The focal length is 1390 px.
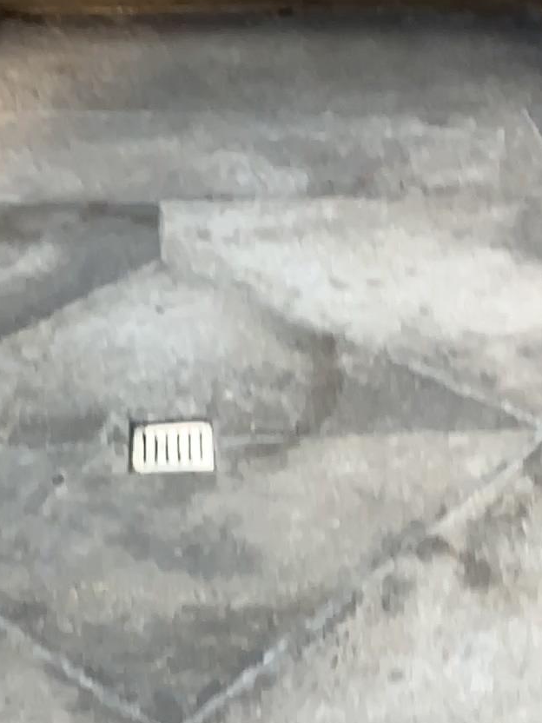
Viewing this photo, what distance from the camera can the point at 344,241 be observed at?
3134 millimetres

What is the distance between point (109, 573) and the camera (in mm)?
2189

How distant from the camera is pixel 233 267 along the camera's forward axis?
3029 millimetres

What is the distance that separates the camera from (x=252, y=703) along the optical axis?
1961 mm

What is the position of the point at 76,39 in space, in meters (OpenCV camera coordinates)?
(-0.59, -0.97, 4.24)

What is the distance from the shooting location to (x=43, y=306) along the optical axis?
2884 mm

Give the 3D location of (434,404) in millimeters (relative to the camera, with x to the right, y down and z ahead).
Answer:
(308, 80, 2589)

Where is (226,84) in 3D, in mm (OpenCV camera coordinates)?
(-123, -775, 3917)

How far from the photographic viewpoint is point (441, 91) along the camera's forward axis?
12.8 ft

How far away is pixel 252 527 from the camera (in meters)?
2.29

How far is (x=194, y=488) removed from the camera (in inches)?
93.5

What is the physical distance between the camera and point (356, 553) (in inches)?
88.1
